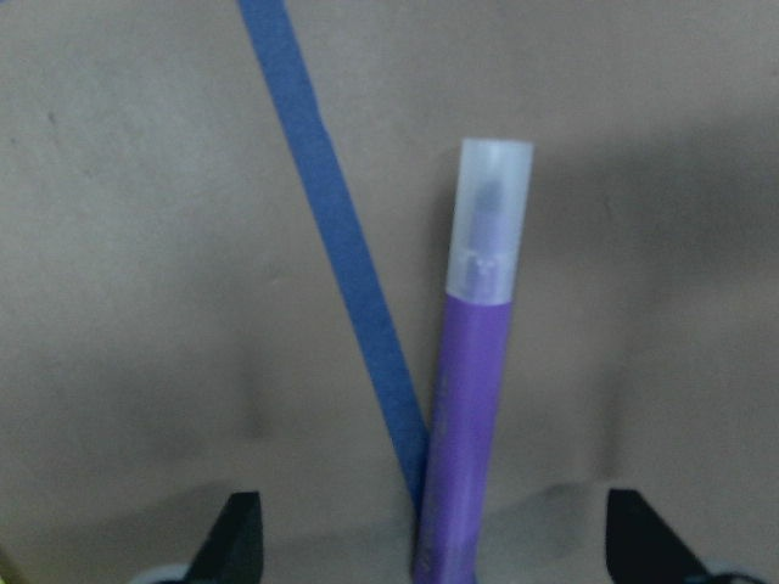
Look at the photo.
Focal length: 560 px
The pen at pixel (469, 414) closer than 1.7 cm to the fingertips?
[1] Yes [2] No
[2] No
